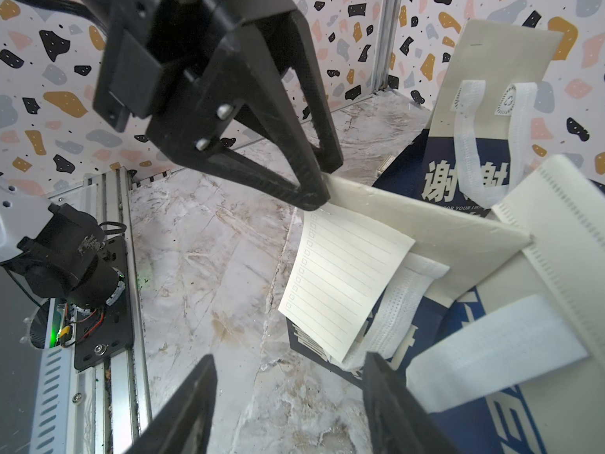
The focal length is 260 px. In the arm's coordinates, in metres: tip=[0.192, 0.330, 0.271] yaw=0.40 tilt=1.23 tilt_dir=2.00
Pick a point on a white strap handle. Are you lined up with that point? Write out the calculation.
White strap handle: at (401, 305)
Going straight down, the gripper lands at: (311, 448)
Error right in the image ≈ 0.075 m
Error up in the image ≈ 0.065 m
Image right, in the arm's axes = (cos(yaw), sin(yaw)) = (cos(0.40), sin(0.40)) = (0.921, 0.389)
Image up, in the arm's axes = (-sin(yaw), cos(yaw)) = (-0.389, 0.921)
Move = error right × image right + error up × image up = 0.075 × (0.921, 0.389) + 0.065 × (-0.389, 0.921) = (0.044, 0.089) m
Goal = tip + move = (0.192, 0.330) + (0.044, 0.089) = (0.236, 0.419) m
Length of the move = √(0.044² + 0.089²) = 0.099 m
Lined up (within 0.02 m)? 0.099 ≥ 0.02, so no
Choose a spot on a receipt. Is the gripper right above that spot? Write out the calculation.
Receipt: at (344, 280)
Going straight down, the gripper lands at: (311, 448)
Error right in the image ≈ 0.033 m
Error up in the image ≈ 0.078 m
Image right, in the arm's axes = (cos(yaw), sin(yaw)) = (cos(0.40), sin(0.40)) = (0.921, 0.389)
Image up, in the arm's axes = (-sin(yaw), cos(yaw)) = (-0.389, 0.921)
Move = error right × image right + error up × image up = 0.033 × (0.921, 0.389) + 0.078 × (-0.389, 0.921) = (0.000, 0.085) m
Goal = tip + move = (0.192, 0.330) + (0.000, 0.085) = (0.192, 0.415) m
Length of the move = √(0.000² + 0.085²) = 0.085 m
Lined up (within 0.02 m)? 0.085 ≥ 0.02, so no
